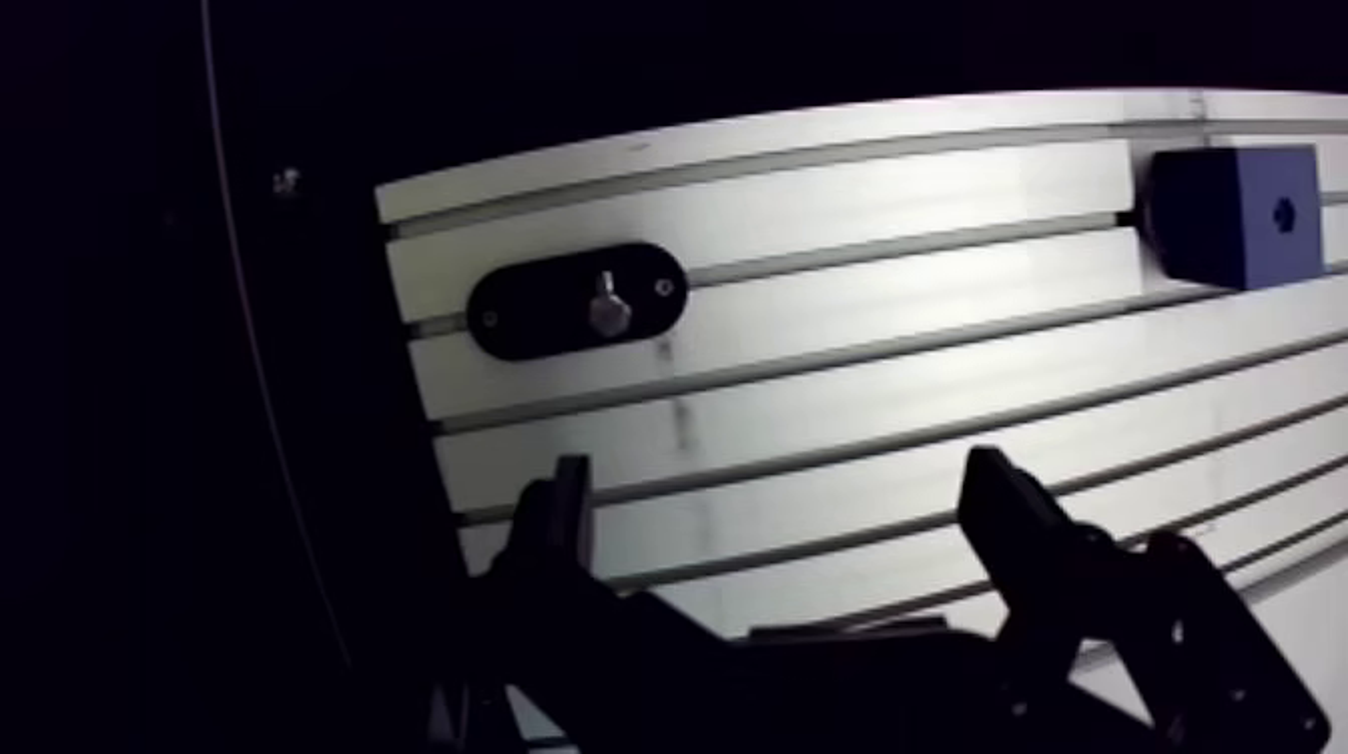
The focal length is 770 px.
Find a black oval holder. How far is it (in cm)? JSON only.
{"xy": [578, 301], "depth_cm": 35.0}
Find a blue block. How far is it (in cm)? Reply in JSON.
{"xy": [1234, 215], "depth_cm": 30.1}
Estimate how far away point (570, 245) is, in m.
0.360
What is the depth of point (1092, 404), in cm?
39.0
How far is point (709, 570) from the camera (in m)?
0.400
